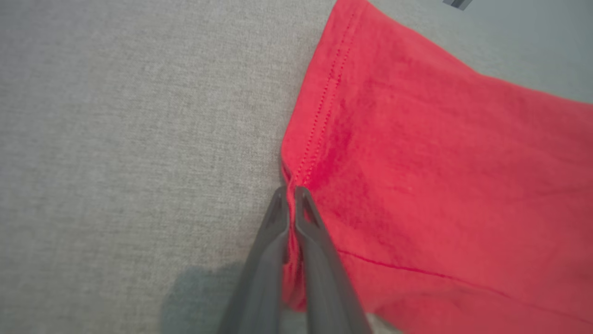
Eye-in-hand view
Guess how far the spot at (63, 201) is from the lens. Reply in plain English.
That's 8.3 cm.
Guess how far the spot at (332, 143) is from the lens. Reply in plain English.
That's 11.7 cm.
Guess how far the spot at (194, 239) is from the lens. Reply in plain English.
That's 8.9 cm.
